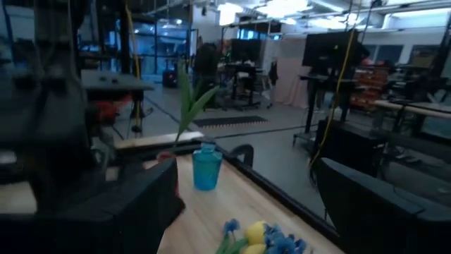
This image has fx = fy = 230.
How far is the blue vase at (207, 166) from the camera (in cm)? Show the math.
True span ≈ 10.5 cm
Endpoints: (207, 143), (207, 190)
Span in pixels = 190 - 143 = 47 px
Distance = focal length * true span / span in pixels = 230 * 10.5 / 47 = 51.4 cm
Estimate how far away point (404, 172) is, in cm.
252.0
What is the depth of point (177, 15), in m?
5.071
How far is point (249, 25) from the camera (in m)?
5.206
